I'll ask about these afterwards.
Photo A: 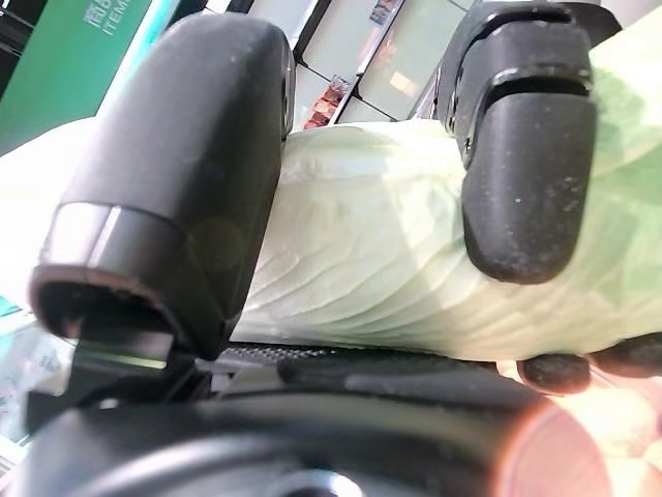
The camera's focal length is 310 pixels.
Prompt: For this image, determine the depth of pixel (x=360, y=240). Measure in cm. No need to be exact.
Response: 8 centimeters

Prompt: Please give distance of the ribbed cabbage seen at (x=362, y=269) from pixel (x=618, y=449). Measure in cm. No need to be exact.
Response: 43 centimeters

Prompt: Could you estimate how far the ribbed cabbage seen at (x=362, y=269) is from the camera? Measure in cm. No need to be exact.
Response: 8 centimeters

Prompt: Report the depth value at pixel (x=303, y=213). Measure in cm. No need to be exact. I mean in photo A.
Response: 8 centimeters

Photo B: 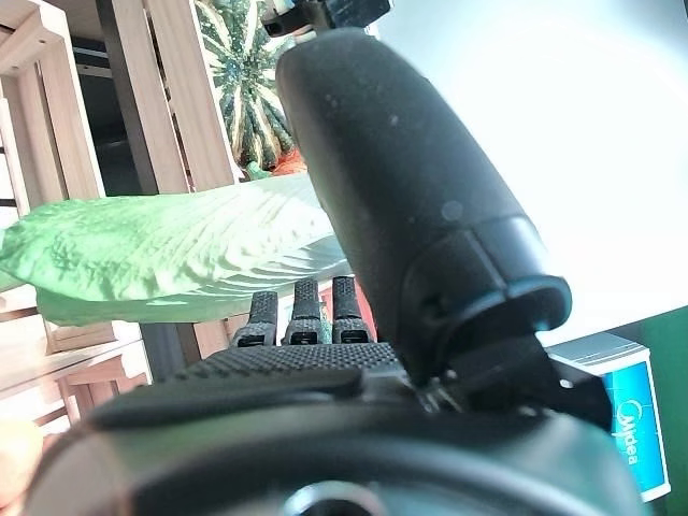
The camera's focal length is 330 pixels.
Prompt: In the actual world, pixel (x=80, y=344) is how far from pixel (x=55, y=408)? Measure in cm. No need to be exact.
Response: 9 centimeters

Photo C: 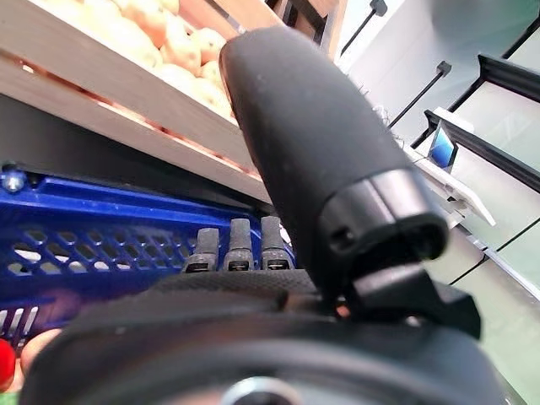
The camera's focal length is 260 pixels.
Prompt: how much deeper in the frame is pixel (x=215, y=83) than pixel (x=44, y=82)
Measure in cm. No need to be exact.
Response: 19 centimeters

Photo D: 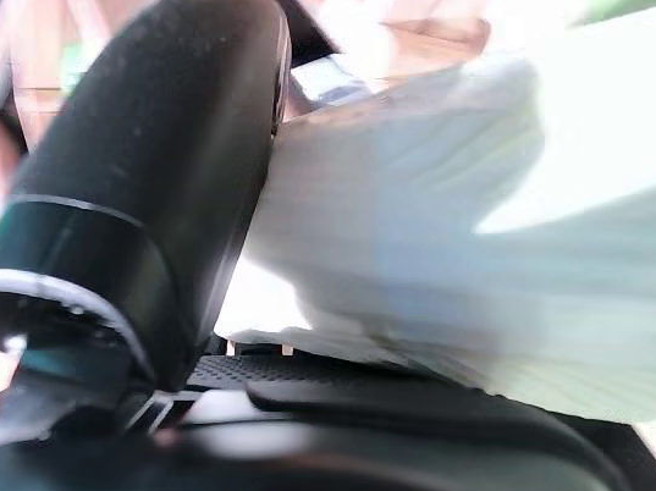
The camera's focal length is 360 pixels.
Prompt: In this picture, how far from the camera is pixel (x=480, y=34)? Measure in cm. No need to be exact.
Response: 34 centimeters

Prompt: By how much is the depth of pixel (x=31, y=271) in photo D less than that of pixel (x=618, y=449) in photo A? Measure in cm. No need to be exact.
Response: 27 centimeters

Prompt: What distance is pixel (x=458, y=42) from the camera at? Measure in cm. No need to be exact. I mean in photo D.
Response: 32 centimeters

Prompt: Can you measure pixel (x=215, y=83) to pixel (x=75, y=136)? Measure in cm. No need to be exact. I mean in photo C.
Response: 22 centimeters

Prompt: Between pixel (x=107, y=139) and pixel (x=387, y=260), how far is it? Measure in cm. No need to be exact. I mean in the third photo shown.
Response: 36 centimeters

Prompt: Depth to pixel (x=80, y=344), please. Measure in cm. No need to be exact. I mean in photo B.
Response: 39 centimeters

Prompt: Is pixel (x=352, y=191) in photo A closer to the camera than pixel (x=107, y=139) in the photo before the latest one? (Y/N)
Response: Y

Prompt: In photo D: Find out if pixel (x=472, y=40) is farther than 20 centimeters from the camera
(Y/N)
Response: Y

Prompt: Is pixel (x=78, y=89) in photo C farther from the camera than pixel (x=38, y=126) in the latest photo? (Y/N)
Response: N

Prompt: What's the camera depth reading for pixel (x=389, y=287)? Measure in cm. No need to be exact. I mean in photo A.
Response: 8 centimeters

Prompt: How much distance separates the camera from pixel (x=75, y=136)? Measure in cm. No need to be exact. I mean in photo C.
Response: 30 centimeters

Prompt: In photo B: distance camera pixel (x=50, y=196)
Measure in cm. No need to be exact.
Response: 43 centimeters

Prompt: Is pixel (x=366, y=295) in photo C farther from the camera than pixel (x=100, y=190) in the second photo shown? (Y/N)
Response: N

